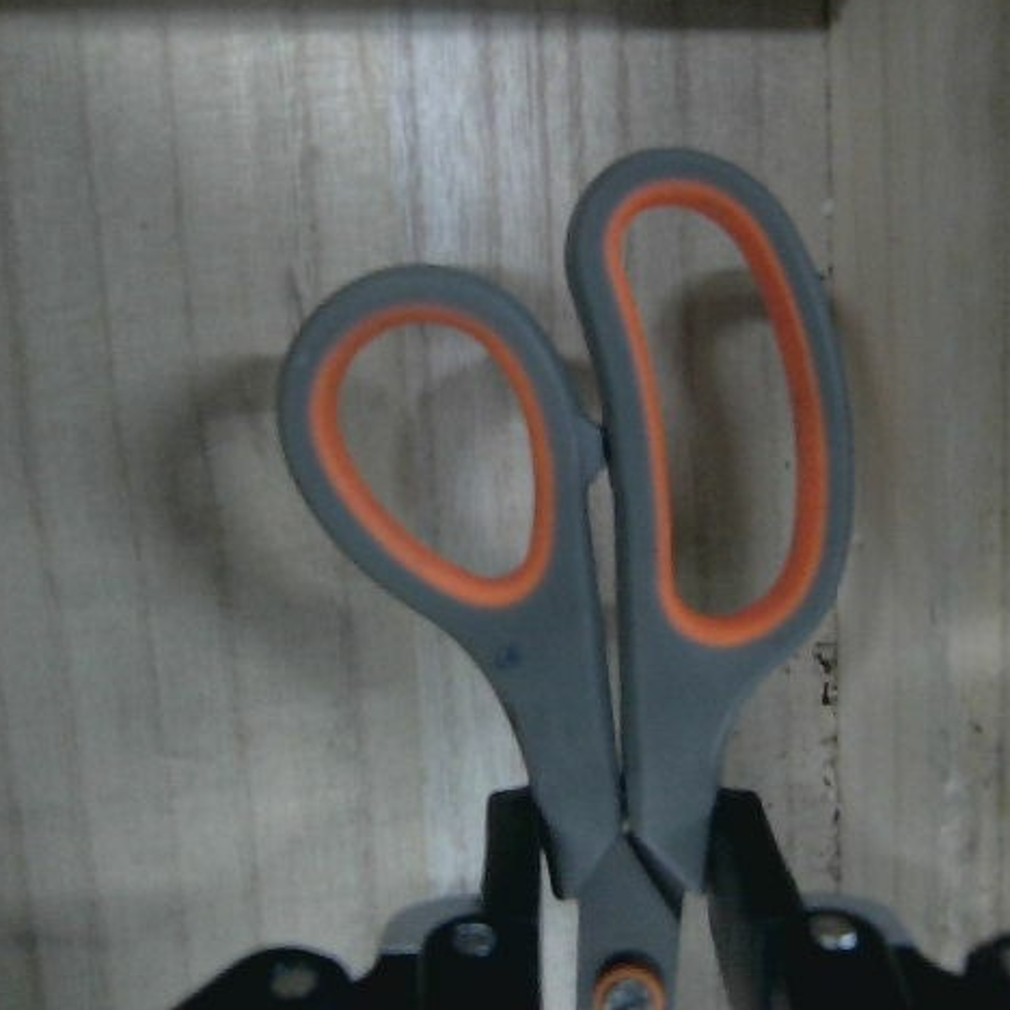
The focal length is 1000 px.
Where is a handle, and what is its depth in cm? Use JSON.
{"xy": [689, 663], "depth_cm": 14.1}
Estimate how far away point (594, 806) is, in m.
0.142
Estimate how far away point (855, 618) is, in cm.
17.8
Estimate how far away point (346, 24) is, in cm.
15.8
